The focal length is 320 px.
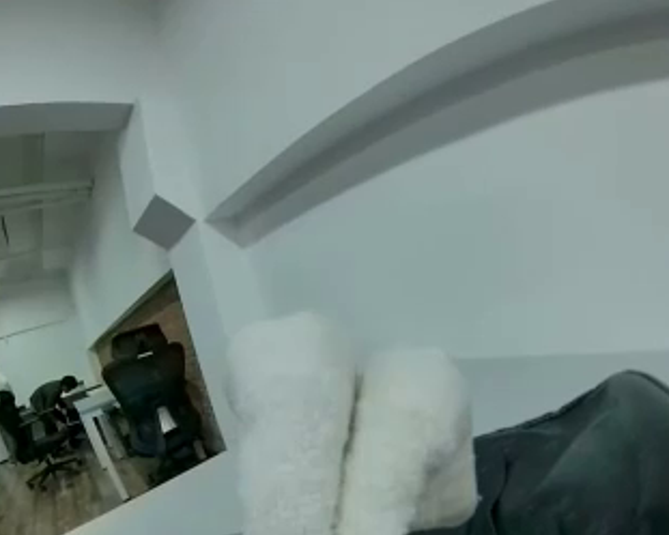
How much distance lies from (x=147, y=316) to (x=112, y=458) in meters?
1.632

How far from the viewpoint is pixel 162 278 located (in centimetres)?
197.0

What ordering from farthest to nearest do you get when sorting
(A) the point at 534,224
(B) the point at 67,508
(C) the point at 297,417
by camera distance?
1. (B) the point at 67,508
2. (A) the point at 534,224
3. (C) the point at 297,417

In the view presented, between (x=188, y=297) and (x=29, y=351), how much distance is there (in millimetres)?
4584

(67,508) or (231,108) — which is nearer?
(231,108)

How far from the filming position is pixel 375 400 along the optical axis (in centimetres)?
8.2

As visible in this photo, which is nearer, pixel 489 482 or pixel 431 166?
pixel 489 482

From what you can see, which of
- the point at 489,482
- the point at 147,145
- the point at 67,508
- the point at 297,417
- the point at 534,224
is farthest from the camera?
the point at 67,508

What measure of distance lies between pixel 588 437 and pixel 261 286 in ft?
4.541

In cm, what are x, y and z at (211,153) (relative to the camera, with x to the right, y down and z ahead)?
(-48.4, -47.9, 131.7)

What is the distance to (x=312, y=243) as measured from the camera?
4.011ft

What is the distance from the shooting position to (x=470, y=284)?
2.801 ft

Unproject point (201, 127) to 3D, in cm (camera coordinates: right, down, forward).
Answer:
(-54.6, -61.4, 135.7)

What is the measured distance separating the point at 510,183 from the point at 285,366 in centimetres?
85.4

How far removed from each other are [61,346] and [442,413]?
5.995m

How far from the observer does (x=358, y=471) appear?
0.225ft

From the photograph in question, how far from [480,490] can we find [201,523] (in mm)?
364

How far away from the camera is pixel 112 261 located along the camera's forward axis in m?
2.705

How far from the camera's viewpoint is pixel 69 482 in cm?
213.1

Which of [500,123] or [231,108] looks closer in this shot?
[500,123]

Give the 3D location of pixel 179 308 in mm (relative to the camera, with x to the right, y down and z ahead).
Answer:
(-1055, 237, 2096)

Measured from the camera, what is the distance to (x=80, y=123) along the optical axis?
136.3 cm

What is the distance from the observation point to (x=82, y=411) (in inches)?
70.72
